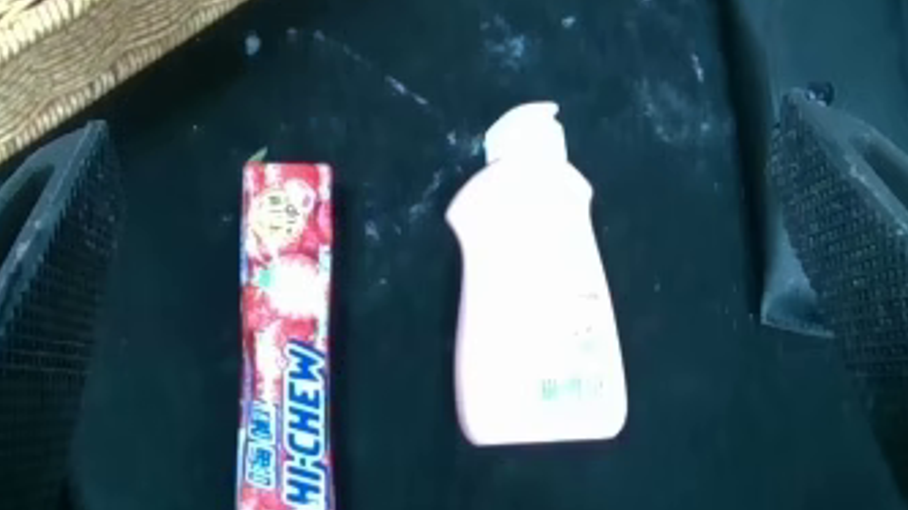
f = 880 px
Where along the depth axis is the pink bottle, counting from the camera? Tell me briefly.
Depth: 11 inches.
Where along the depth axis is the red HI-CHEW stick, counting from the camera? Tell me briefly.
Depth: 11 inches.
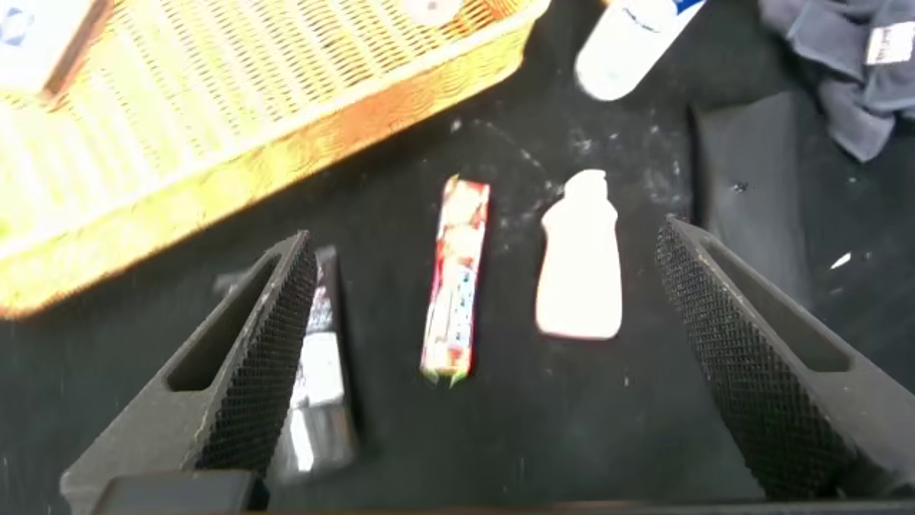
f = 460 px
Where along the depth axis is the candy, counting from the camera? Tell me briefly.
Depth: 12 inches.
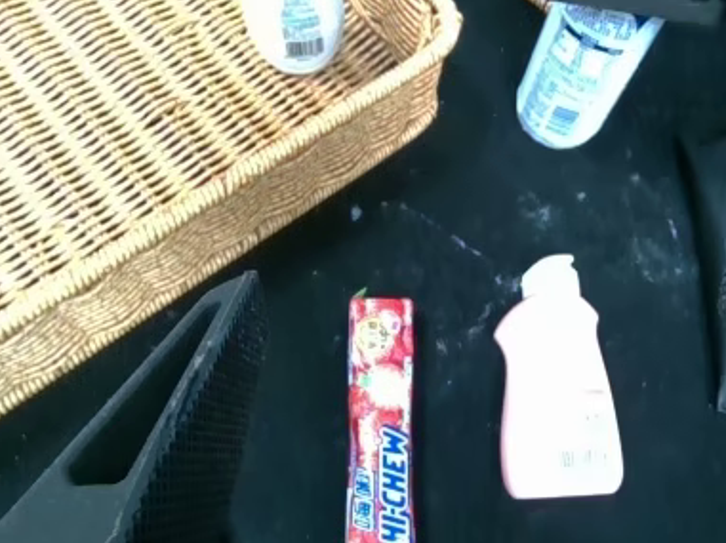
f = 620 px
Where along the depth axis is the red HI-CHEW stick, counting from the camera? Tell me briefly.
Depth: 11 inches.
